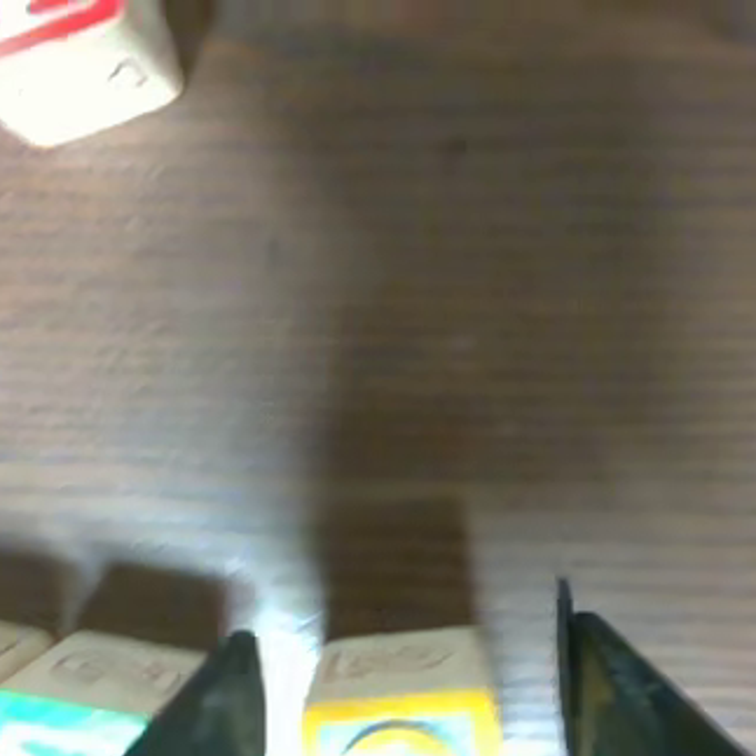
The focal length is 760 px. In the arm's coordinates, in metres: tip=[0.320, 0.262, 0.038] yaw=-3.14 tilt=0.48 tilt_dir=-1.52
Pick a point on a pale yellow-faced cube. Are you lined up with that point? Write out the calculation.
Pale yellow-faced cube: at (401, 705)
Spot straight below the gripper: (402, 632)
Gap right in the picture ~ 0.001 m
Gap up in the picture ~ -0.006 m
Picture right, in the arm's axes = (cos(yaw), sin(yaw)) = (cos(-3.14), sin(-3.14)) = (-1.000, -0.002)
Picture up, in the arm's axes = (-sin(yaw), cos(yaw)) = (0.002, -1.000)
Move = gap right * picture right + gap up * picture up = 0.001 * (-1.000, -0.002) + (-0.006) * (0.002, -1.000) = (-0.001, 0.006) m
Goal = tip + move = (0.320, 0.262) + (-0.001, 0.006) = (0.319, 0.268) m
Length of the move = sqrt((-0.001)**2 + 0.006**2) = 0.006 m
Lined up (within 0.02 m)? 0.006 < 0.02, so yes
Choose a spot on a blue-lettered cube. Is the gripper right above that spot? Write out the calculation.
Blue-lettered cube: at (69, 712)
Spot straight below the gripper: (402, 632)
Gap right in the picture ~ -0.048 m
Gap up in the picture ~ -0.008 m
Picture right, in the arm's axes = (cos(yaw), sin(yaw)) = (cos(-3.14), sin(-3.14)) = (-1.000, -0.002)
Picture up, in the arm's axes = (-sin(yaw), cos(yaw)) = (0.002, -1.000)
Move = gap right * picture right + gap up * picture up = -0.048 * (-1.000, -0.002) + (-0.008) * (0.002, -1.000) = (0.048, 0.008) m
Goal = tip + move = (0.320, 0.262) + (0.048, 0.008) = (0.368, 0.270) m
Length of the move = sqrt(0.048**2 + 0.008**2) = 0.049 m
Lined up (within 0.02 m)? 0.049 >= 0.02, so no
